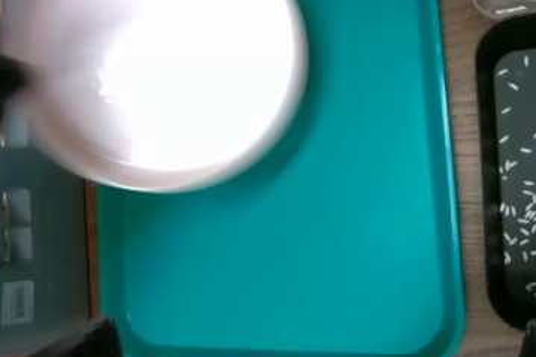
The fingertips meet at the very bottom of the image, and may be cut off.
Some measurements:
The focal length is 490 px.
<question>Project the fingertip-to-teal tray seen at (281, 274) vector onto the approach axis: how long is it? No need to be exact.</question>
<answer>23 cm.</answer>
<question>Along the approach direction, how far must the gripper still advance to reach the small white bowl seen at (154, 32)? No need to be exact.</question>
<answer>28 cm.</answer>
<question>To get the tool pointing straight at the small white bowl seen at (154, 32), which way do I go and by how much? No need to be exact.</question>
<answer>Left by 12 cm, then up by 2 cm.</answer>
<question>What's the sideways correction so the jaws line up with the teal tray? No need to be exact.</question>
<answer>Left by 3 cm.</answer>
